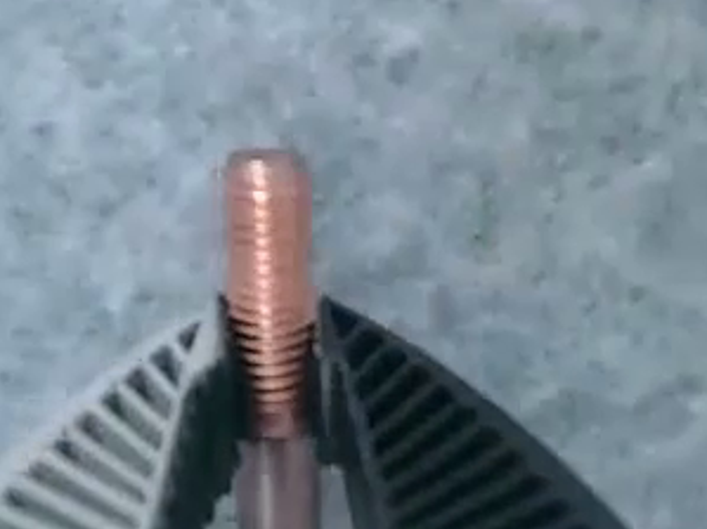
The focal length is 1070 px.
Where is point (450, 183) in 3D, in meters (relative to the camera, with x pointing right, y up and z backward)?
(0.013, 0.011, -0.147)

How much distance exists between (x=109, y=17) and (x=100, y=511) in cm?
7.3

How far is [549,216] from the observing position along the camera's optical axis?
149 mm

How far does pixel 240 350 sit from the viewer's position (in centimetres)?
12.4

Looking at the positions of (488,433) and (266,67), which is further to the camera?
(266,67)

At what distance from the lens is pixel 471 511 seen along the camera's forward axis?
0.095m

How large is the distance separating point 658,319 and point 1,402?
0.091 meters

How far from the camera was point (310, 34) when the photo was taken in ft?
0.476

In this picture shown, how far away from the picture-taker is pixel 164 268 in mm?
146

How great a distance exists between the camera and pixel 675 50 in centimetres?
15.0

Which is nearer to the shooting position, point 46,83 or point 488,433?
point 488,433

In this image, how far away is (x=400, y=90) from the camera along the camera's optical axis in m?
0.146

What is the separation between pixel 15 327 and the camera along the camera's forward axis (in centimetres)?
14.4

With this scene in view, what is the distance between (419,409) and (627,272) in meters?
0.054

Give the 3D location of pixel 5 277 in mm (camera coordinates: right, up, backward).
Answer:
(-47, -2, -144)

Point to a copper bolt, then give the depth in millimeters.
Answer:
[268, 234], 120 millimeters
